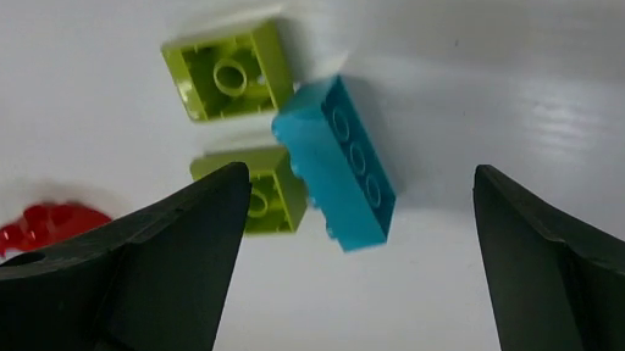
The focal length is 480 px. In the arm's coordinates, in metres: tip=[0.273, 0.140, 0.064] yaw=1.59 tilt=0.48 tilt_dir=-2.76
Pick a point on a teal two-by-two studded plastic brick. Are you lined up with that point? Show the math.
Teal two-by-two studded plastic brick: pixel (322, 133)
Spot straight below the gripper: (388, 107)
Error right in the picture: about -0.018 m
Error up in the picture: about 0.001 m
Picture right, in the arm's axes = (cos(yaw), sin(yaw)) = (cos(1.59), sin(1.59)) = (-0.019, 1.000)
Picture up, in the arm's axes = (-sin(yaw), cos(yaw)) = (-1.000, -0.019)
Move = error right * picture right + error up * picture up = -0.018 * (-0.019, 1.000) + 0.001 * (-1.000, -0.019) = (-0.001, -0.018) m
Goal = tip + move = (0.273, 0.140) + (-0.001, -0.018) = (0.272, 0.122) m
Length of the move = sqrt((-0.001)^2 + (-0.018)^2) = 0.018 m
Lined up (within 0.02 m)? 0.018 < 0.02, so yes
